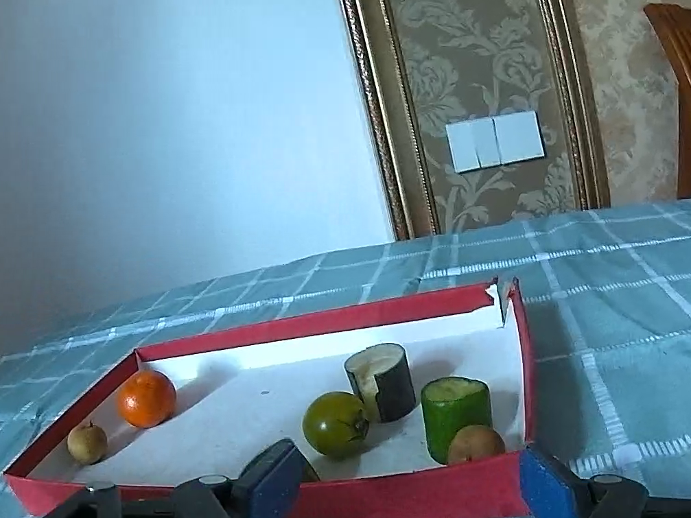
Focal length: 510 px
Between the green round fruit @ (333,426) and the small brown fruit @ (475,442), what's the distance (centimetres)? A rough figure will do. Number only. 8
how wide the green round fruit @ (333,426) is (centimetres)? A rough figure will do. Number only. 3
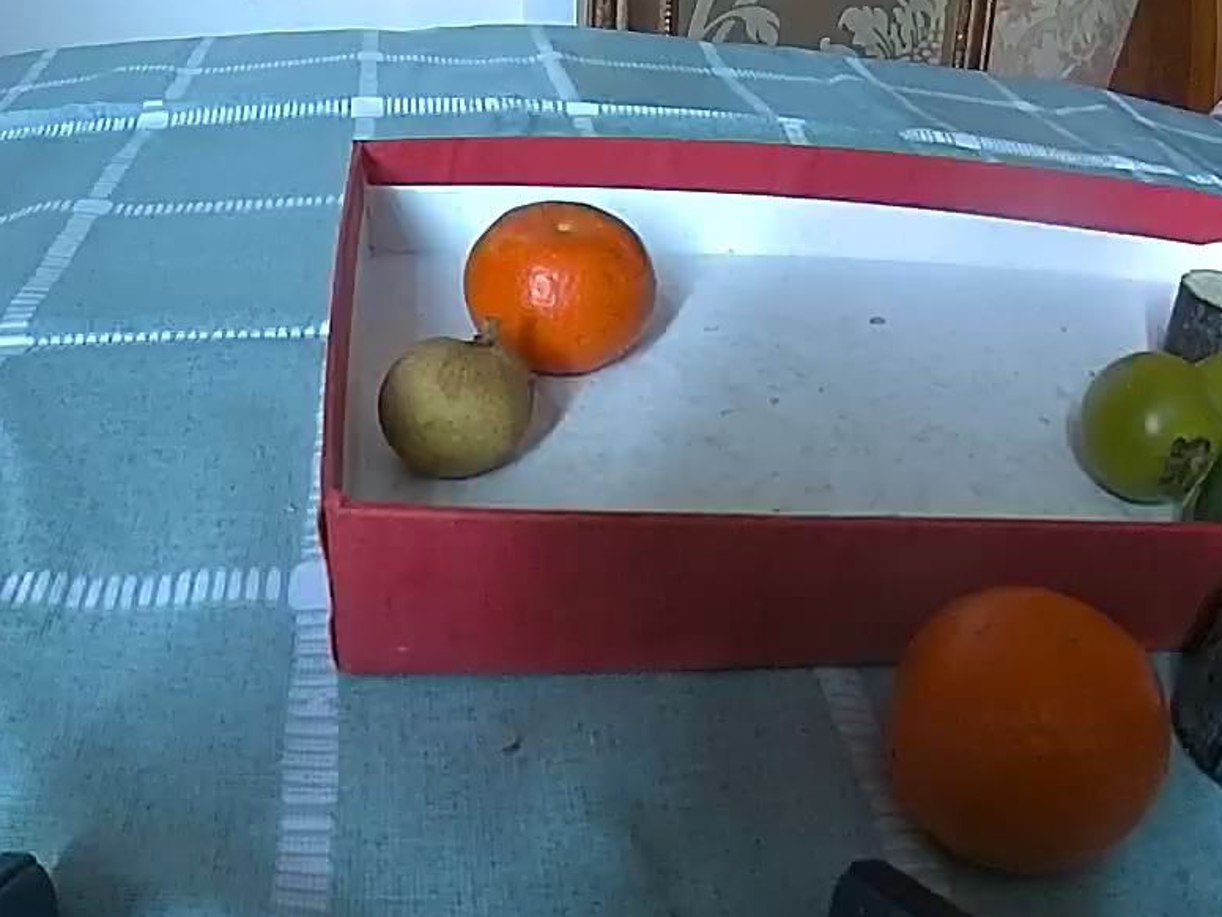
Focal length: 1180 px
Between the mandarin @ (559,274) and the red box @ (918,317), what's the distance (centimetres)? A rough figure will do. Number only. 12
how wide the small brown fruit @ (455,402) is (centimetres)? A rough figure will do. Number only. 3
